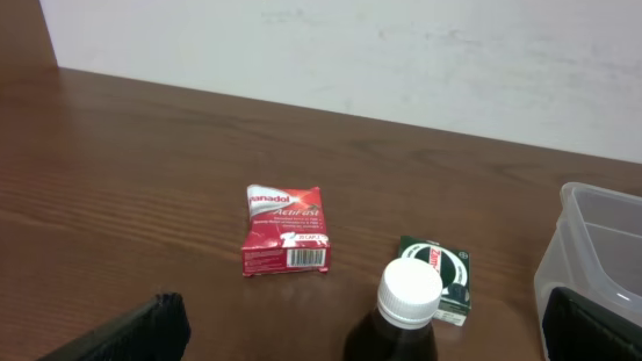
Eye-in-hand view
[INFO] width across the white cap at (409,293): 2.8 centimeters
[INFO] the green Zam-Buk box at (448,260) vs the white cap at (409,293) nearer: The white cap
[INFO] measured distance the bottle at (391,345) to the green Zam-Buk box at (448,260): 14.6 centimeters
